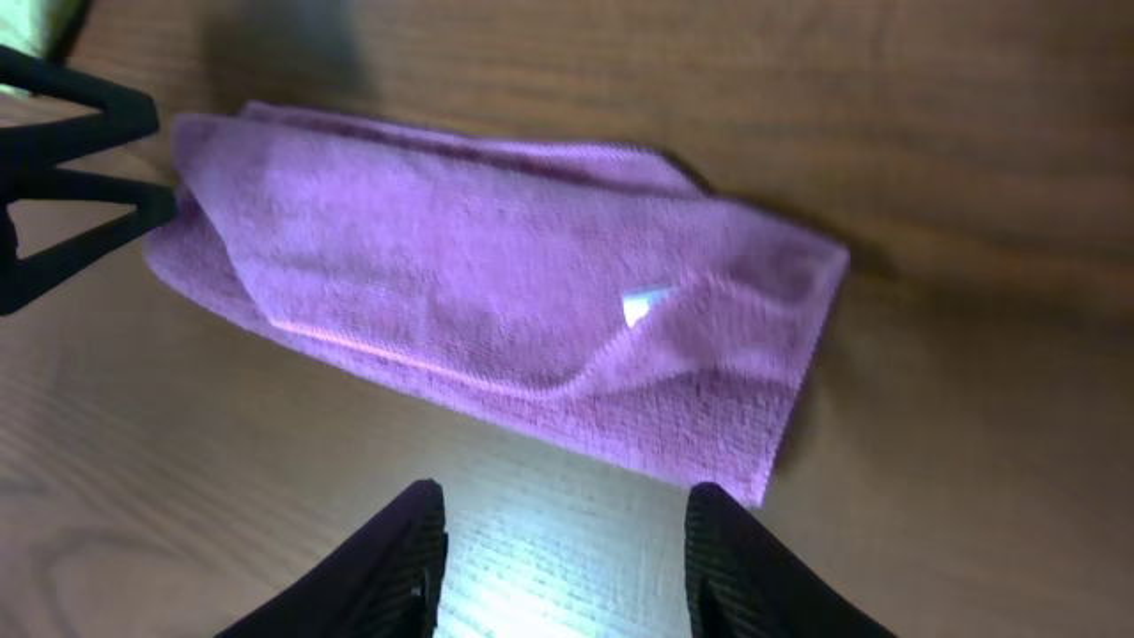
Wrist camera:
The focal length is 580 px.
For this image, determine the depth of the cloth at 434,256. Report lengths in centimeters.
23.4 centimeters
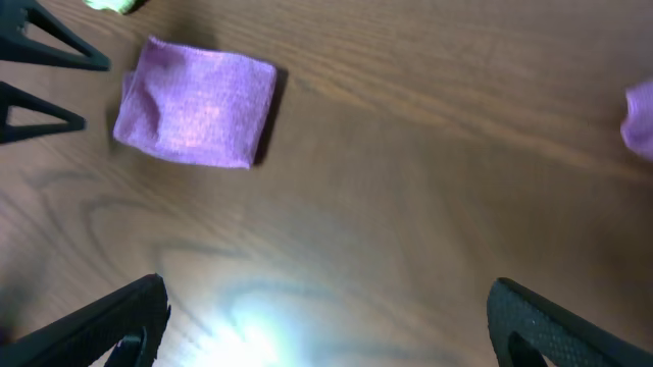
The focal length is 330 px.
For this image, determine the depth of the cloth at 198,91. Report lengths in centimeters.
33.4 centimeters
